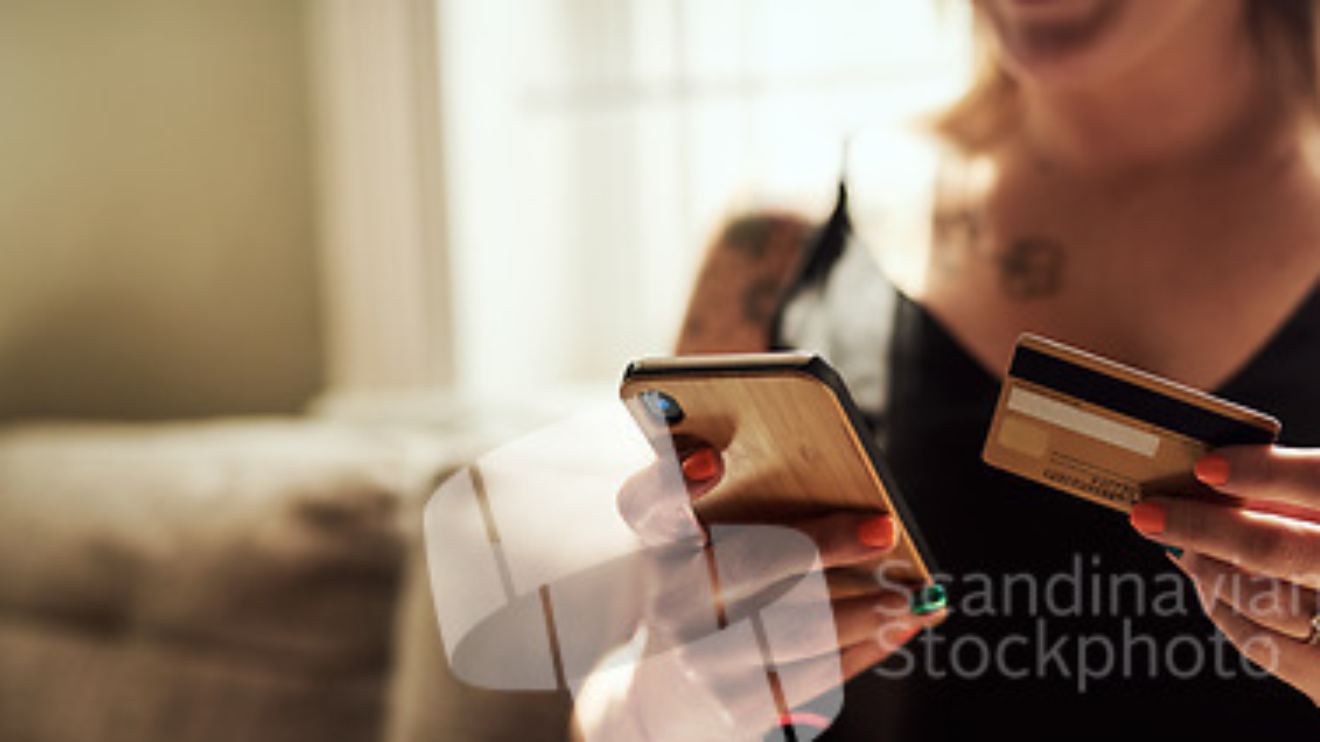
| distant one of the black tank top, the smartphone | the black tank top |
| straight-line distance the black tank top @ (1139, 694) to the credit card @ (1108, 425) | 17.0 centimeters |
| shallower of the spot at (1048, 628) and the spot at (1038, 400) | the spot at (1038, 400) |
